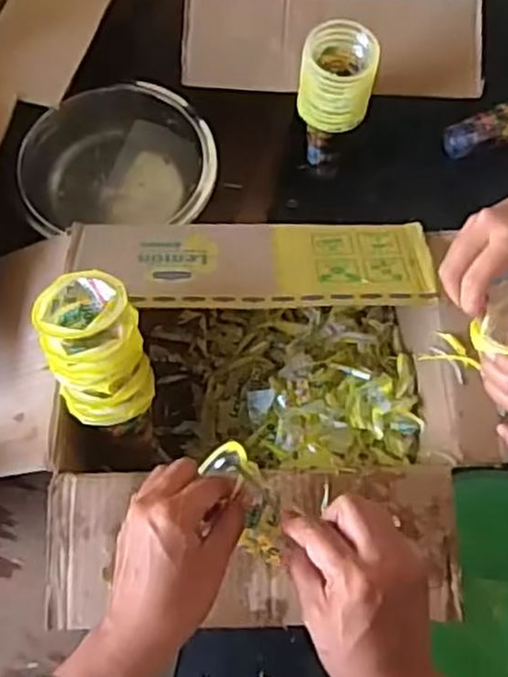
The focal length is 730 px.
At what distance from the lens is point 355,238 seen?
69.1cm

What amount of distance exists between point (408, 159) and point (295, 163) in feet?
0.447

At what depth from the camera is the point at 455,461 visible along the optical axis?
0.623m

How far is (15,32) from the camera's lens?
77.6 centimetres

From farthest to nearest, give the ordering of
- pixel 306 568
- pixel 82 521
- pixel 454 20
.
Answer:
pixel 454 20 > pixel 82 521 > pixel 306 568

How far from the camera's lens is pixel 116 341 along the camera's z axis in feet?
1.903

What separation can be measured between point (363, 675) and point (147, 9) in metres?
0.852

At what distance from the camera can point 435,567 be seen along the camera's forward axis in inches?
23.54

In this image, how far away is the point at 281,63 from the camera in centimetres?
81.8

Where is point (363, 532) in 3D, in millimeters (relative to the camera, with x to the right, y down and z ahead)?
(66, 117, 441)

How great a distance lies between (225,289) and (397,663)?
33.2 cm

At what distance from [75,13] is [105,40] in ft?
0.494

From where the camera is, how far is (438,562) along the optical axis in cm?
59.8

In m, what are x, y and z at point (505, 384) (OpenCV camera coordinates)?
(0.166, 0.031, 0.482)

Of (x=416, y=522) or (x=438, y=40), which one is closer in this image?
(x=416, y=522)

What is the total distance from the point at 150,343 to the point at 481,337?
390 mm

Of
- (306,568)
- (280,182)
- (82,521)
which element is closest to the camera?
(306,568)

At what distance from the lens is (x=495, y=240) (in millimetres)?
469

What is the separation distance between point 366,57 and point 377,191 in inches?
7.64

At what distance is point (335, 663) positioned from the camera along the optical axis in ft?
1.402

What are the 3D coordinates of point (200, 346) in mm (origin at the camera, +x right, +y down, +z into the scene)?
(-57, 8, 776)

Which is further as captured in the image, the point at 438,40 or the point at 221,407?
the point at 438,40
